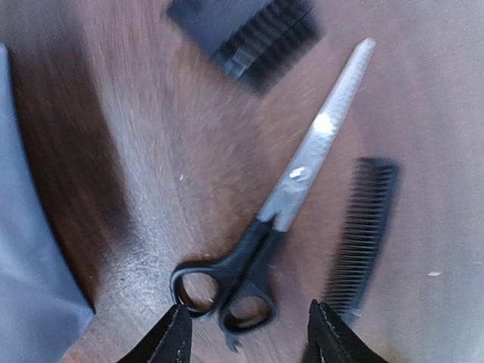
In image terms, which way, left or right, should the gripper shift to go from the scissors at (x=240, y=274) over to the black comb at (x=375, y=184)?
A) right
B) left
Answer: A
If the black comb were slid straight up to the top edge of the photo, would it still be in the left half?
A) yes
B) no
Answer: B
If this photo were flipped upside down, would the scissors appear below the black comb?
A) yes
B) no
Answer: B
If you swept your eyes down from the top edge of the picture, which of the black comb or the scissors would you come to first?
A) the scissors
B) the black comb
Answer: B
